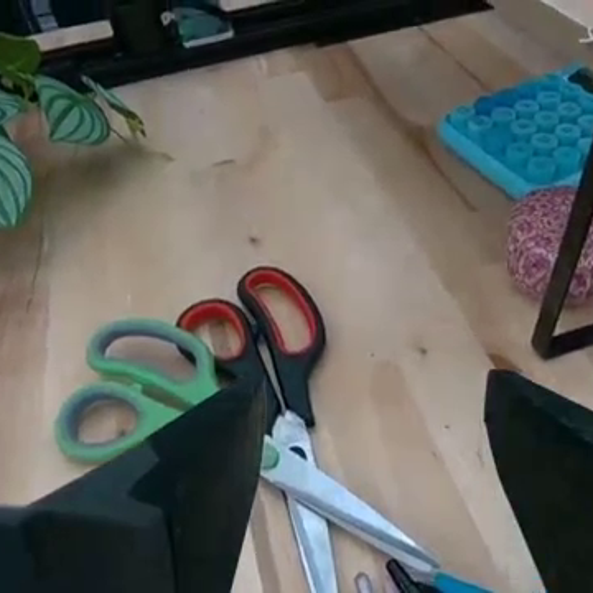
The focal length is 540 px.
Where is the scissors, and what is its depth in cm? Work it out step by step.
Pixel: (135, 379)
Edge pixels: (54, 428), (195, 336)
Size in the image = √((195 − 54)² + (428 − 336)²) = 168 px
Real size ≈ 7.9 cm
Depth = focal length × real size / size in the image = 540 × 7.9 / 168 = 25.4 cm
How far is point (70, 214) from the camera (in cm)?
37.9
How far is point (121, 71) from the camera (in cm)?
50.2
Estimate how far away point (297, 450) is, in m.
0.24
